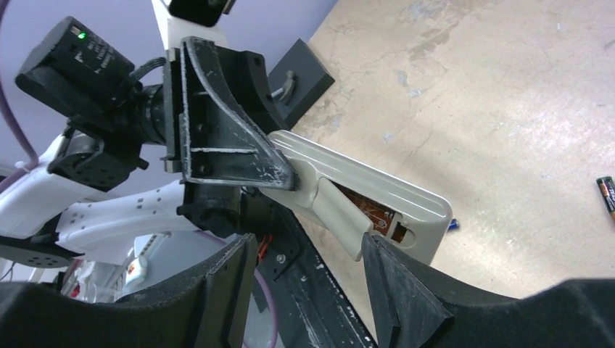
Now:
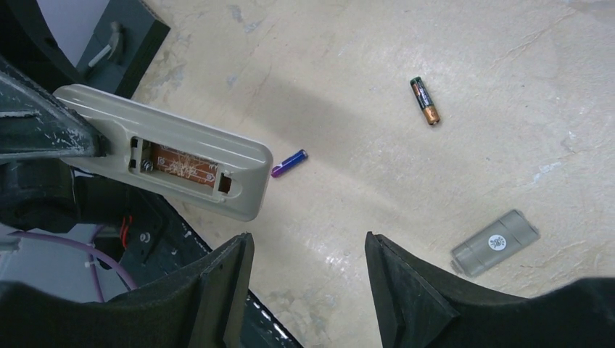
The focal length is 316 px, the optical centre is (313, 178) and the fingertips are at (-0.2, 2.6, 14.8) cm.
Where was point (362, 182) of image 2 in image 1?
[519, 267]
